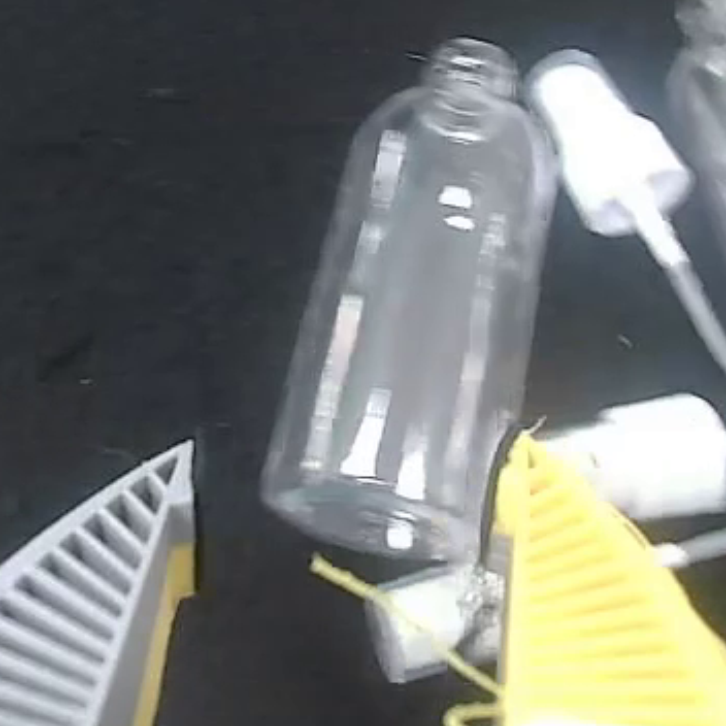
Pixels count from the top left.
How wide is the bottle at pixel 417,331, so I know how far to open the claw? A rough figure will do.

5 centimetres

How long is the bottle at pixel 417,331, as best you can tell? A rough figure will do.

11 centimetres

